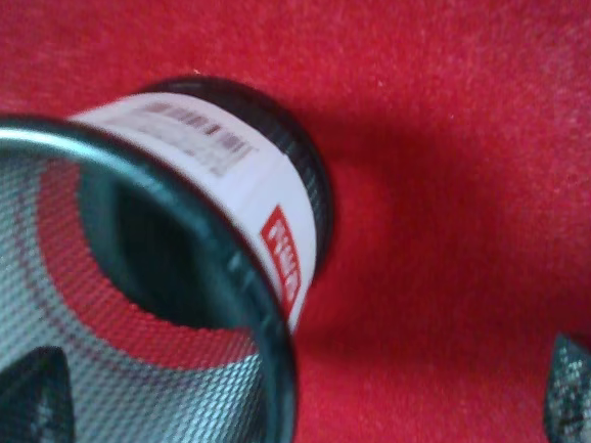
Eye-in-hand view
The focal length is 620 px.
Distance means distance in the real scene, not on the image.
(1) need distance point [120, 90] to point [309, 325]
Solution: approximately 0.097 metres
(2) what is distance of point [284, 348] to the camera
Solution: approximately 0.100 metres
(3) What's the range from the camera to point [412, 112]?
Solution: approximately 0.182 metres
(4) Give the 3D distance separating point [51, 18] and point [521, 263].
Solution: approximately 0.160 metres
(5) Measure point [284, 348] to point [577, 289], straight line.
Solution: approximately 0.125 metres
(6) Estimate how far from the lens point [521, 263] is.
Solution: approximately 0.190 metres
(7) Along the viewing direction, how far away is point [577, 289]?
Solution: approximately 0.190 metres
